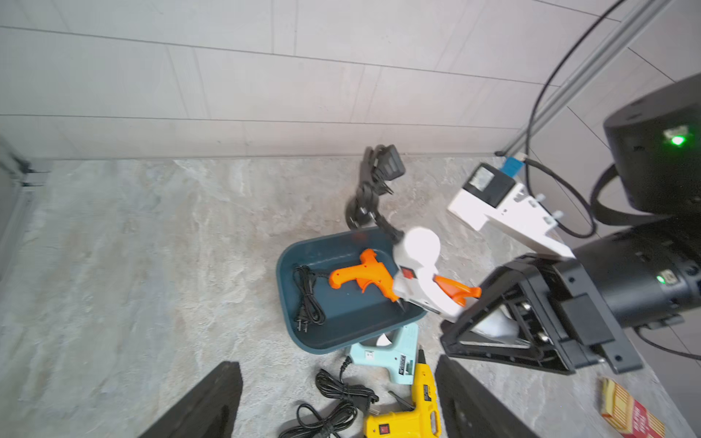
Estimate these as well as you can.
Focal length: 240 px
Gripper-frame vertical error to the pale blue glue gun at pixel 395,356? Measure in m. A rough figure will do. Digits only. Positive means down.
+0.25
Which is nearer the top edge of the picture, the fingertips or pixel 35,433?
the fingertips
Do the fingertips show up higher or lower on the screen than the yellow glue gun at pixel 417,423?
higher
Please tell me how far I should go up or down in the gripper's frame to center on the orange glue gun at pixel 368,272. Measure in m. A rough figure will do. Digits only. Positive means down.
+0.18
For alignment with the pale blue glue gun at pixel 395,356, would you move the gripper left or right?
right
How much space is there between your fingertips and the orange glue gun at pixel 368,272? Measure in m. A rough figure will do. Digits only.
0.35
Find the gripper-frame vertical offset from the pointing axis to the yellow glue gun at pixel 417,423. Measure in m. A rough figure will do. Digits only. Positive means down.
+0.30
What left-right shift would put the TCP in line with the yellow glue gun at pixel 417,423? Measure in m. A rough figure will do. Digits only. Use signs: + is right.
+0.11
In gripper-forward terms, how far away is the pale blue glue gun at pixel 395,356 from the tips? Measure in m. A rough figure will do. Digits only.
0.20
